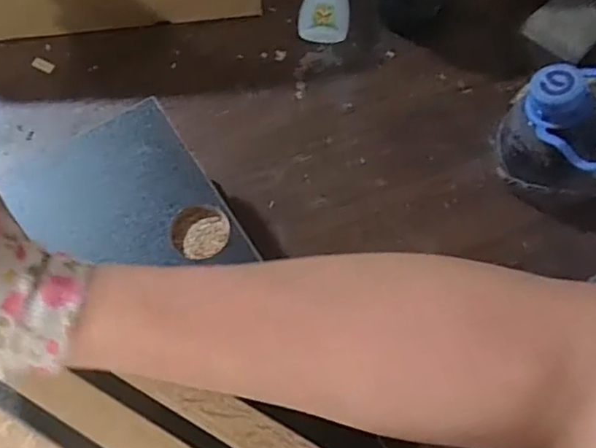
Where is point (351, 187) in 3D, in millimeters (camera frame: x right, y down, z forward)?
(40, -28, 450)

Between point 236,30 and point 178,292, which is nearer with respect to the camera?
point 178,292

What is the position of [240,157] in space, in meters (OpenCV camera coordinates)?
(-0.046, -0.053, 0.459)

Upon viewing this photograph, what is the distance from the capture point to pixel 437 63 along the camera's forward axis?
0.493 meters

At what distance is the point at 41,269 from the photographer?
218 mm

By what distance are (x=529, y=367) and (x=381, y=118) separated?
11.31 inches

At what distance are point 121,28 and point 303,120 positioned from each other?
18.1 centimetres

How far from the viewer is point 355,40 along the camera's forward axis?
1.616 feet

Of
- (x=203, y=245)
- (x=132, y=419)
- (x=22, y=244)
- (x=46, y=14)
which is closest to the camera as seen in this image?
(x=22, y=244)

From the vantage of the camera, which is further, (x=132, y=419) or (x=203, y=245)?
(x=203, y=245)

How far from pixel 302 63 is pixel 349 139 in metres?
0.081

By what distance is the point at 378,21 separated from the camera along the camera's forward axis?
0.498 meters

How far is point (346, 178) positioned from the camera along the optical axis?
453 millimetres

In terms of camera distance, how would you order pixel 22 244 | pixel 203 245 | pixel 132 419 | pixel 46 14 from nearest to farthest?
pixel 22 244 < pixel 132 419 < pixel 203 245 < pixel 46 14

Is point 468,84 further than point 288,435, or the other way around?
point 468,84

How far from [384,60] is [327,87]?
0.053 metres

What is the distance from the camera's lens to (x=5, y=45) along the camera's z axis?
48.2 cm

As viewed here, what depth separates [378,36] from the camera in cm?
49.6

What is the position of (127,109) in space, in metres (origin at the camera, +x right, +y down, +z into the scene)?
(-0.140, -0.094, 0.464)

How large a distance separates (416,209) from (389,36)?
0.515ft

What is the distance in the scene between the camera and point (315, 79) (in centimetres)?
48.7

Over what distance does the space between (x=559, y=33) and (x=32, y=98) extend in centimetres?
43.3

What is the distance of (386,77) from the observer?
487mm
